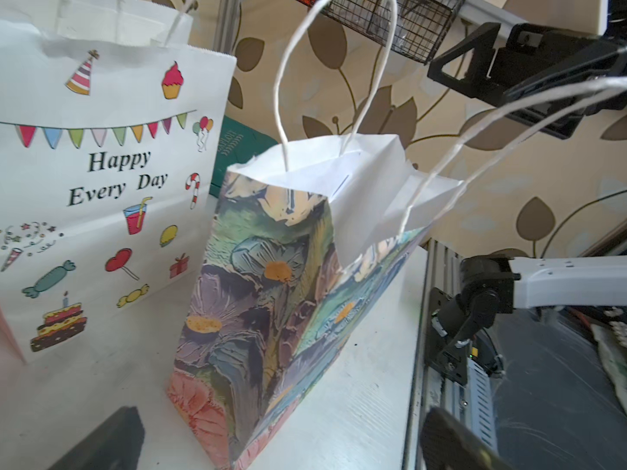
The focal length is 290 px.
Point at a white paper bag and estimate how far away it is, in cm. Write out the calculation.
Position in the image: (69, 146)
Edges: (11, 337), (60, 37)
Apparent size = sqrt((60 - 11)^2 + (337 - 37)^2) = 304 px
Physical size: about 22.8 cm
Depth = focal length * physical size / apparent size = 290 * 22.8 / 304 = 21.8 cm
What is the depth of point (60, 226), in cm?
22.6
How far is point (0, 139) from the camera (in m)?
0.17
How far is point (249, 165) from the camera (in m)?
0.15
